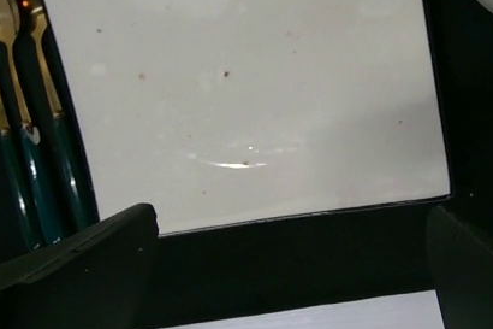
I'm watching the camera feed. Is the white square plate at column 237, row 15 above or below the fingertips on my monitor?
Above
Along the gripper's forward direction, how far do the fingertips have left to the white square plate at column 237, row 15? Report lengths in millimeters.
147 millimeters
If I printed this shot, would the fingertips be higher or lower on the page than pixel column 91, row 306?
Higher
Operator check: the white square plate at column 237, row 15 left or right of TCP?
Left
